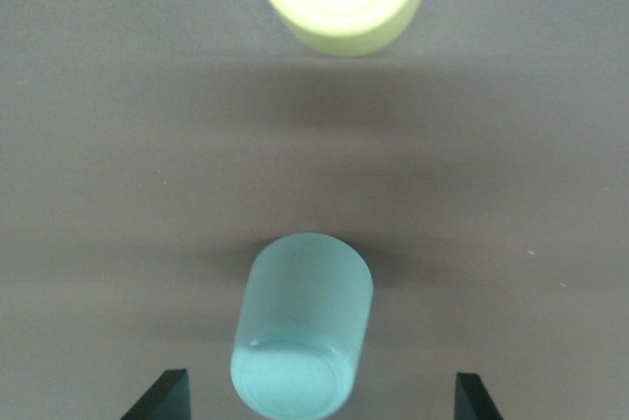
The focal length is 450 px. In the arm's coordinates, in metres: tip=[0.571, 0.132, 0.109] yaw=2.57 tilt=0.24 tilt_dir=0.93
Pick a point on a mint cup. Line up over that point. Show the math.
Mint cup: pixel (309, 289)
Spot straight below the gripper: (333, 315)
Error right in the picture: about -0.012 m
Error up in the picture: about 0.005 m
Picture right, in the arm's axes = (cos(yaw), sin(yaw)) = (cos(2.57), sin(2.57)) = (-0.841, 0.541)
Picture up, in the arm's axes = (-sin(yaw), cos(yaw)) = (-0.541, -0.841)
Move = error right * picture right + error up * picture up = -0.012 * (-0.841, 0.541) + 0.005 * (-0.541, -0.841) = (0.007, -0.011) m
Goal = tip + move = (0.571, 0.132) + (0.007, -0.011) = (0.578, 0.121) m
Length of the move = sqrt(0.007^2 + (-0.011)^2) = 0.013 m
Lined up to begin with (within 0.02 m)? 0.013 < 0.02, so yes
